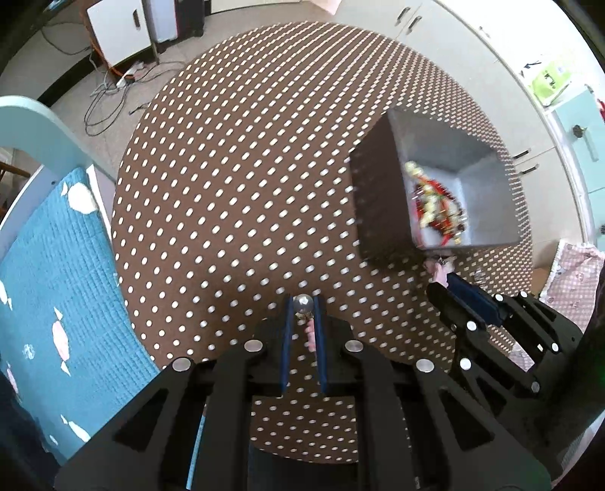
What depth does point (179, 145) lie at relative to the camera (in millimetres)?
156

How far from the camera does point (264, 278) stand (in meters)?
0.158

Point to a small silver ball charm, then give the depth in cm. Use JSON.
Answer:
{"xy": [303, 304], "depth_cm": 12.3}

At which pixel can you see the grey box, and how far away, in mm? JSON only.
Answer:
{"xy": [382, 200], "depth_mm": 139}

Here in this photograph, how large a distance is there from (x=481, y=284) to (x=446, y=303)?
0.129 m

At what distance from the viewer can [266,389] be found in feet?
0.206

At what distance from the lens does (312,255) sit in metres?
0.167

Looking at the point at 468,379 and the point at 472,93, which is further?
the point at 472,93

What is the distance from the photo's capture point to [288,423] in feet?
0.463

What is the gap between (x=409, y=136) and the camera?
15.7cm

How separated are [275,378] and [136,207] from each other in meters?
0.156

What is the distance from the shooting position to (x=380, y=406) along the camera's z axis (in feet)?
0.157

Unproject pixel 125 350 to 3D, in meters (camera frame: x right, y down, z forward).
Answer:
(-0.365, 0.221, 0.335)

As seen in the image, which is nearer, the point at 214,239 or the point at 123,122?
the point at 214,239

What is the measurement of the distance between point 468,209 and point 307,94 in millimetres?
208

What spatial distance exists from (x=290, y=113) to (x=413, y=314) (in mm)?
207

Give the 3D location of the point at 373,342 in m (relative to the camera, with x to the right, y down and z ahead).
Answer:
(0.056, 0.078, 0.167)

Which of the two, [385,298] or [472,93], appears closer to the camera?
[385,298]

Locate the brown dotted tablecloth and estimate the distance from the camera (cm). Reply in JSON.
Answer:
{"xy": [235, 181], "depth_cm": 16.2}

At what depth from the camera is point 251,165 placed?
16.7 cm
